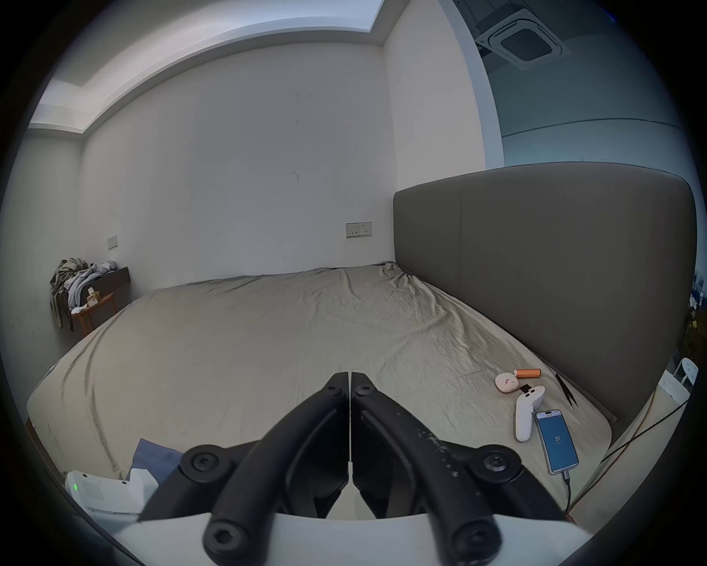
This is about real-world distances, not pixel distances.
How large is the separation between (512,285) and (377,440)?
610 millimetres

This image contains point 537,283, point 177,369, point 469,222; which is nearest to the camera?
point 537,283

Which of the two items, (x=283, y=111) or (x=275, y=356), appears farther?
(x=283, y=111)

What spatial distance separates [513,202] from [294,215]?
47.00 inches

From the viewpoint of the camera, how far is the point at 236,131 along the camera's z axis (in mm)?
1009

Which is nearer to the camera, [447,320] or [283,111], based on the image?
[447,320]

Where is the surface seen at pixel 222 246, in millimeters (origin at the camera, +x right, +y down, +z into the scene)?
(-890, -253, 1229)

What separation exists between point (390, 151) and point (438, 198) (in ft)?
2.379

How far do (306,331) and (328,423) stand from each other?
608mm

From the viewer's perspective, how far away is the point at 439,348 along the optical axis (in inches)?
20.75

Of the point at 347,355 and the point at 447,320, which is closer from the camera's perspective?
the point at 347,355

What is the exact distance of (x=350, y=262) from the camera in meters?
1.432

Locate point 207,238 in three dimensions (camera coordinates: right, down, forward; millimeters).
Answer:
(-1006, -309, 1189)

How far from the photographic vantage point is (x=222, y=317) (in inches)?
29.65

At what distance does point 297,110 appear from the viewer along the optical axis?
1.047m

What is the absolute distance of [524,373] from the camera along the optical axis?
0.353 meters

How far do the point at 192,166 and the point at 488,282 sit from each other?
179.7 cm

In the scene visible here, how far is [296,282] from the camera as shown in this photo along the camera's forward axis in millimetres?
1144

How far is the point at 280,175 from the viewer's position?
1.172 meters

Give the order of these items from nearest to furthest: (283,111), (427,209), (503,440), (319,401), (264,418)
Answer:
1. (319,401)
2. (503,440)
3. (264,418)
4. (427,209)
5. (283,111)

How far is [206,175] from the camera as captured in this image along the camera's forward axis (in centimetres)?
105.9

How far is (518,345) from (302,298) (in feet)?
2.808

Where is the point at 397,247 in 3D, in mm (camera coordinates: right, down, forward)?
(286, -239, 1337)
